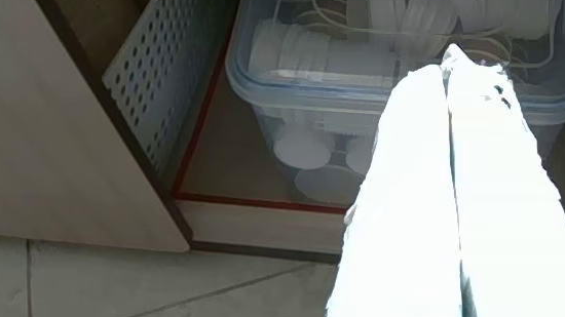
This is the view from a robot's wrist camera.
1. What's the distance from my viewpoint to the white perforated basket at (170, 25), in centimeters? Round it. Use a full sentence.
Measured from the camera, the white perforated basket at (170, 25) is 69 cm away.
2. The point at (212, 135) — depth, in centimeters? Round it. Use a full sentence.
The point at (212, 135) has a depth from the camera of 80 cm.
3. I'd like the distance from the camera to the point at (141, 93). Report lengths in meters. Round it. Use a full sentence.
The point at (141, 93) has a depth from the camera of 0.66 m.
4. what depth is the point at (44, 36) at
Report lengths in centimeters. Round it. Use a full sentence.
The distance between the lens and the point at (44, 36) is 45 cm.
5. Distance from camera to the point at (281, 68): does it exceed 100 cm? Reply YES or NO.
NO
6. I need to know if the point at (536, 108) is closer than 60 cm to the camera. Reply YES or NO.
YES
